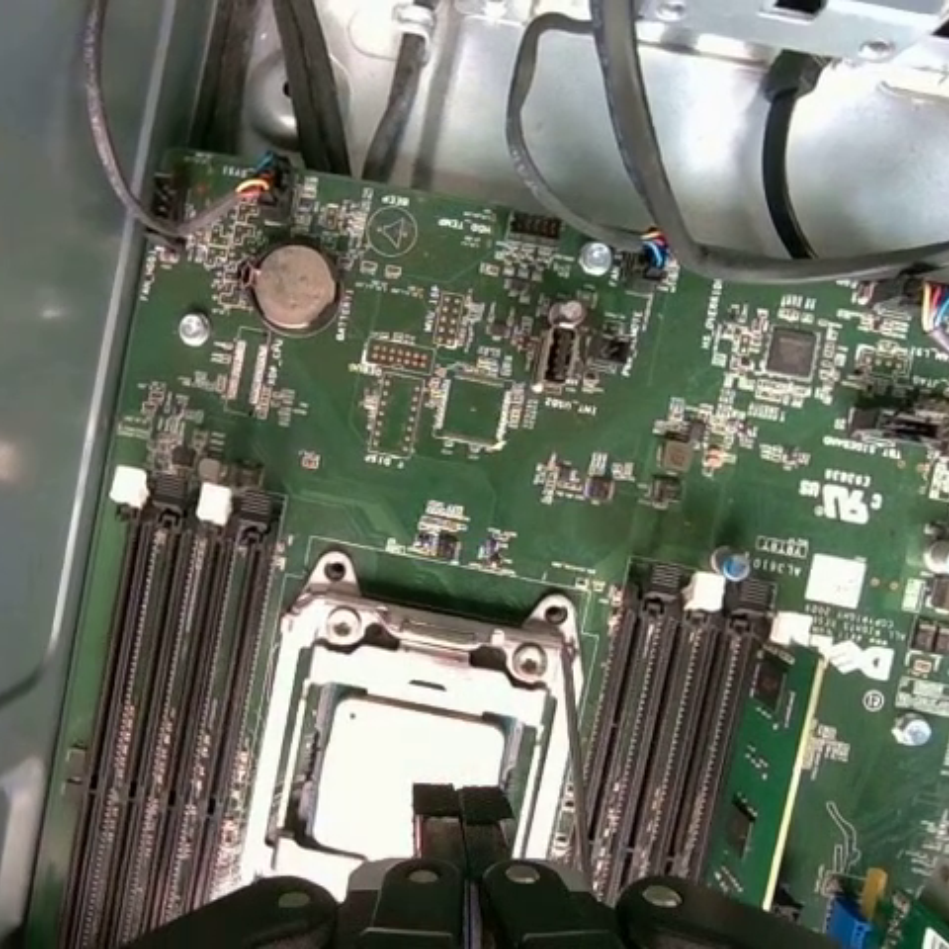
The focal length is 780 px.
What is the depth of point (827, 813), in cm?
19.4
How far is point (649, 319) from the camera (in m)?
0.192
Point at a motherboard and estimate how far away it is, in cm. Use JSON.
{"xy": [639, 544], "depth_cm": 19.3}
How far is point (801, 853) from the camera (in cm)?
19.5
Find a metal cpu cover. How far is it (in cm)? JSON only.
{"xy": [392, 696], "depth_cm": 19.1}
